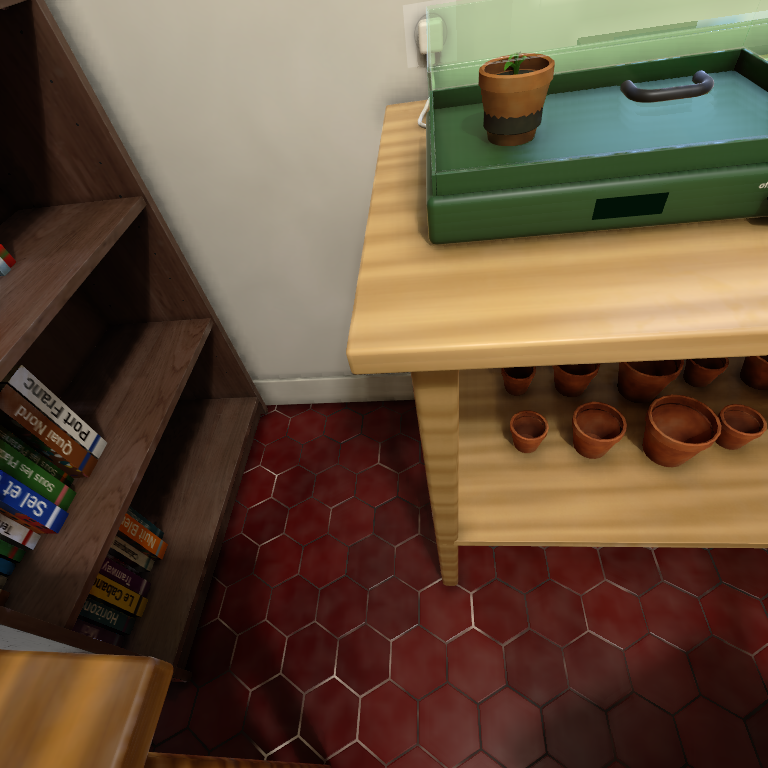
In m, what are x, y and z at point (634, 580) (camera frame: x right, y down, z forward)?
(0.534, 0.419, 0.940)

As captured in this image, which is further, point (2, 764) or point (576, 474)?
point (576, 474)

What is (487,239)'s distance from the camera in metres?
0.429

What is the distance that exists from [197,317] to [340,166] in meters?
0.517

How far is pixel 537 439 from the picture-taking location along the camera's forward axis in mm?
815

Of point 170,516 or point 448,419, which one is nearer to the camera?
point 448,419

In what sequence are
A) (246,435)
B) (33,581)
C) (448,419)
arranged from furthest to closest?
(246,435)
(33,581)
(448,419)

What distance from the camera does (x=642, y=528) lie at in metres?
0.748

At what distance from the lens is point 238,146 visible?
2.689ft

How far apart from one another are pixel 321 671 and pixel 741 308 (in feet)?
3.133

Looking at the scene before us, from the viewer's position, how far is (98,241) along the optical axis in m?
0.751

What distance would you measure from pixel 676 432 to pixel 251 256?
949mm

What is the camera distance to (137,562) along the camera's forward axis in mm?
966

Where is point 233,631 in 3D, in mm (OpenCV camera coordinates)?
(-335, 551, 982)

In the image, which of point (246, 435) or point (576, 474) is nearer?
point (576, 474)

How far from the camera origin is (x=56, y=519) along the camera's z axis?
0.745 meters

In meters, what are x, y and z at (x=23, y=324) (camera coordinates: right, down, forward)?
(-0.503, -0.083, 0.616)

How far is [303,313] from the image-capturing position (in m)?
1.121

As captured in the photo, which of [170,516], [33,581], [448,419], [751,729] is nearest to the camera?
[448,419]

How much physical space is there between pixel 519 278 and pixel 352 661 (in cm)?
86.8

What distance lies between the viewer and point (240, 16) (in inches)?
26.53

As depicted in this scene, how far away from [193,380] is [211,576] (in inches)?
21.15

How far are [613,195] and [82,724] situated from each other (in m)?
0.535
